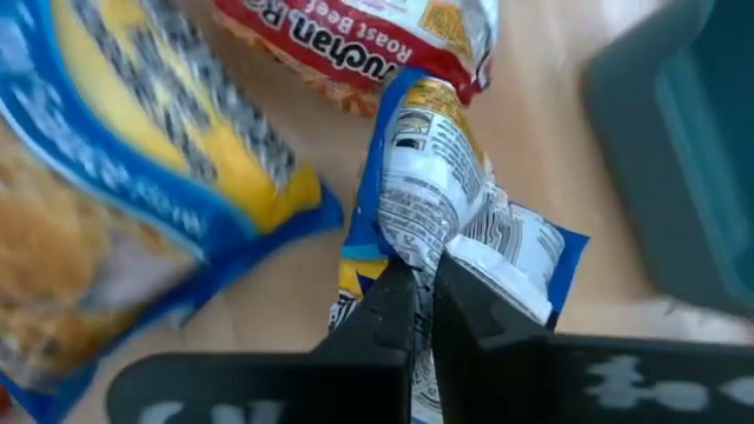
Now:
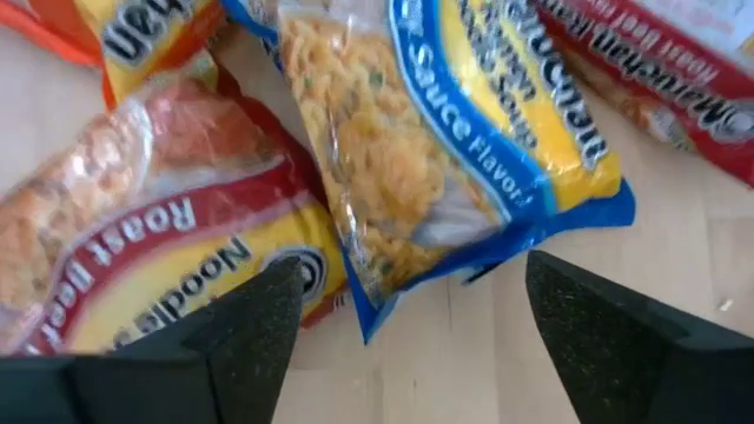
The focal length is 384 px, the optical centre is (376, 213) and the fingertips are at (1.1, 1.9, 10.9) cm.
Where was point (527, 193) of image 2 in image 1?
[216, 226]
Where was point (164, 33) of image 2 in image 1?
out of view
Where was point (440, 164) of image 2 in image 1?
[97, 219]
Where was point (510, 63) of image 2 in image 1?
[176, 95]
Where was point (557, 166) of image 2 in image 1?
[245, 191]
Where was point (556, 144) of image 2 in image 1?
[241, 169]
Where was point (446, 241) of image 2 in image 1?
[130, 297]
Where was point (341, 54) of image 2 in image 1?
out of view
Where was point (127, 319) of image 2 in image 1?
out of view
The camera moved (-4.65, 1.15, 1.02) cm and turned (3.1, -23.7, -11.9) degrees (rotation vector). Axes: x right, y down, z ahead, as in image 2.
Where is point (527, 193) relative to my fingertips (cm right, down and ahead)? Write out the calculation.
Same point in image 1: (216, 226)
Lens distortion: small
With the camera's turn undone = (216, 226) rotated by (-3.1, 23.7, 11.9) degrees = (381, 230)
Parallax in x = 381 - 527 = -146 px
Pixels from centre = 381 - 376 = 5 px
Depth = (focal length * move right - pixels from centre * move ahead) / parallax = (384 * (-4.65) - 5 * 1.02) / (-146) = (-1785.6 - 5.1) / (-146) = -1790.7 / (-146) = 12.3 cm
Right of the camera = (x - centre x) * depth / focal length = (527 - 376) * 12.3 / 384 = 4.8 cm
Down from the camera = (y - centre y) * depth / focal length = (193 - 213) * 12.3 / 384 = -0.6 cm
From the fingertips = (right, down, depth) - fingertips = (4.8, -0.6, 12.3) - (1.1, 1.9, 10.9) = (3.7, -2.5, 1.4) cm
Between the fingers? no
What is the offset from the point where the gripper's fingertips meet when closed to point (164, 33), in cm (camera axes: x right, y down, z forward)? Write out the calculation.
Same point in image 1: out of view, so can't triangulate
Estimated depth ≈ 12.9 cm
Right of the camera = (x - centre x) * depth / focal length = (164 - 376) * 12.9 / 384 = -7.1 cm
Down from the camera = (y - centre y) * depth / focal length = (33 - 213) * 12.9 / 384 = -6.0 cm
From the fingertips = (right, down, depth) - fingertips = (-7.1, -6.0, 12.9) - (1.1, 1.9, 10.9) = (-8.2, -7.9, 2.0) cm
Between the fingers? no
